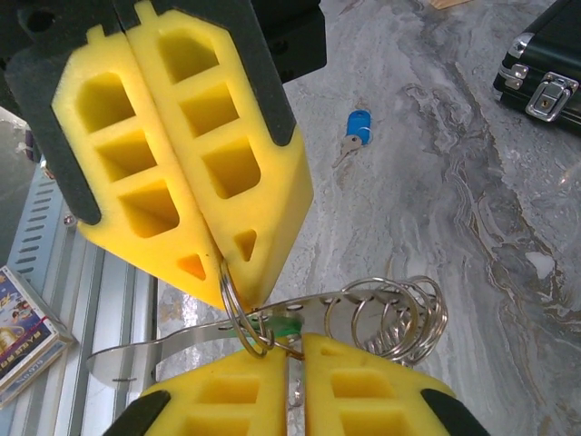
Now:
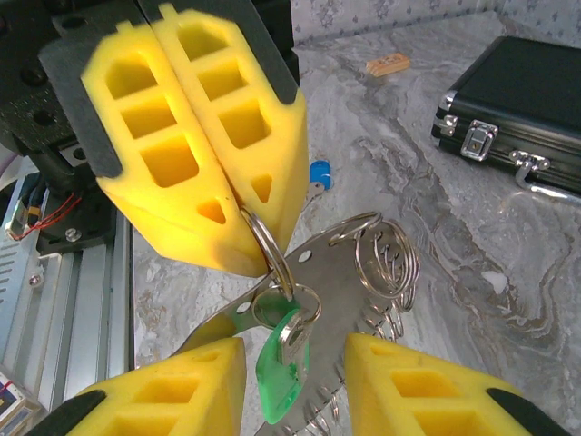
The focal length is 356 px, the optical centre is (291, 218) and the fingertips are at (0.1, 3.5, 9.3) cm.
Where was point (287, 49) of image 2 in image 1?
[313, 6]
